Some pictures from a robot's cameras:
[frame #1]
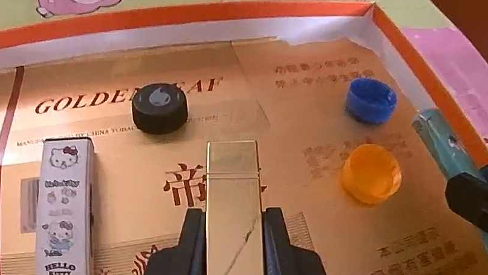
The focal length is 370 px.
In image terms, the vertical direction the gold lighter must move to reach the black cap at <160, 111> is up.
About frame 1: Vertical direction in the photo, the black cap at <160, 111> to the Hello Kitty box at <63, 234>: down.
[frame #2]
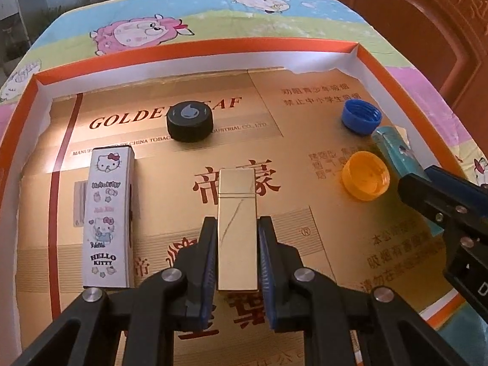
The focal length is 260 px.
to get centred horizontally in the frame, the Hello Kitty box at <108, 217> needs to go right.
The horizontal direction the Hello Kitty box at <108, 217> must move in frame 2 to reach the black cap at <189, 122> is right.
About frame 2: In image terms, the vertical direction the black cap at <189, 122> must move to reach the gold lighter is down.
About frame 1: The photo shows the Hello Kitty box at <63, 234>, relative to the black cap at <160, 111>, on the left.
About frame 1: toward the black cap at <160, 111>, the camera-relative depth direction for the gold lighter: farther
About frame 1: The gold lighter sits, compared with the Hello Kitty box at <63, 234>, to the right in the photo.
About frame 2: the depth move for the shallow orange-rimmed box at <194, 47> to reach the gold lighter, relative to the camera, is closer
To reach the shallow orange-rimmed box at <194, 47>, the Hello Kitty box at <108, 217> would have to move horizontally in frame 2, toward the right.
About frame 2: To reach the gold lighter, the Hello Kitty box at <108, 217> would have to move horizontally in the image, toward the right.
